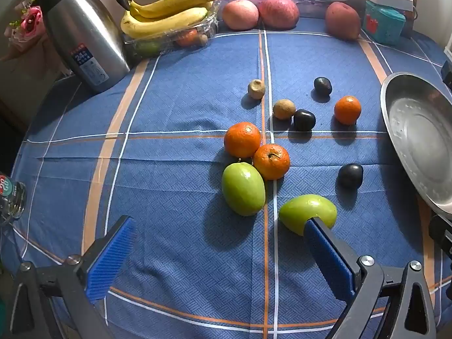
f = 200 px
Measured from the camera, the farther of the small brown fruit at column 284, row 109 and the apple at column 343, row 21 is the apple.
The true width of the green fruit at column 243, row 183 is 4cm.
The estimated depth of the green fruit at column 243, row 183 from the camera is 18cm.
